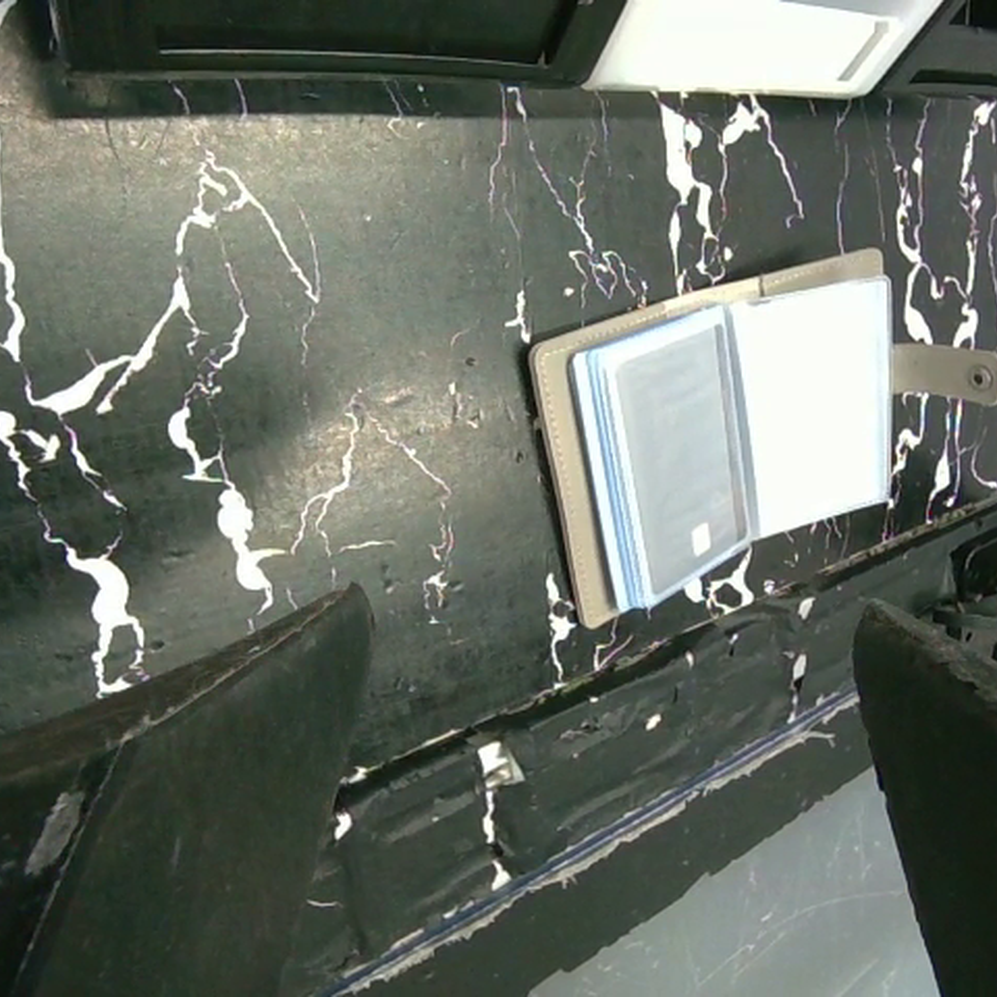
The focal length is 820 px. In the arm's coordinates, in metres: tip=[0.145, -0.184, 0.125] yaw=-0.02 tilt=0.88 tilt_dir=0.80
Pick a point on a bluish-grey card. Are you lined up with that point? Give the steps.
Bluish-grey card: at (676, 455)
Going straight down, the gripper lands at: (364, 488)
Error right in the picture ≈ 0.106 m
Error up in the picture ≈ -0.002 m
Picture right, in the arm's axes = (cos(yaw), sin(yaw)) = (cos(-0.02), sin(-0.02)) = (1.000, -0.020)
Picture up, in the arm's axes = (-sin(yaw), cos(yaw)) = (0.020, 1.000)
Move = error right × picture right + error up × picture up = 0.106 × (1.000, -0.020) + (-0.002) × (0.020, 1.000) = (0.106, -0.004) m
Goal = tip + move = (0.145, -0.184) + (0.106, -0.004) = (0.251, -0.188) m
Length of the move = √(0.106² + (-0.004)²) = 0.106 m
Lined up (within 0.02 m)? 0.106 ≥ 0.02, so no
